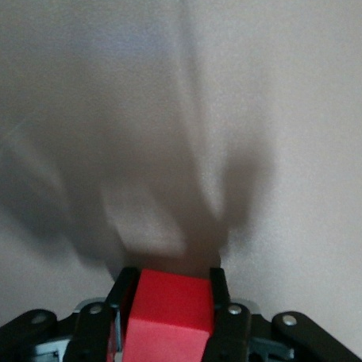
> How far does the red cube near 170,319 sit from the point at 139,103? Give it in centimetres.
8.6 cm.
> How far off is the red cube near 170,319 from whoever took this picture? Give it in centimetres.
12.1 cm.
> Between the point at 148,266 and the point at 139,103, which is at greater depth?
The point at 148,266.
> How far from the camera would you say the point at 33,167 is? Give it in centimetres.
13.0 cm.
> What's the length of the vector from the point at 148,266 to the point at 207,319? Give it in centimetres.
4.2 cm.
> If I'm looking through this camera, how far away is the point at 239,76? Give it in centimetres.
12.1 cm.
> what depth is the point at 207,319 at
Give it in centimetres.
12.3 cm.
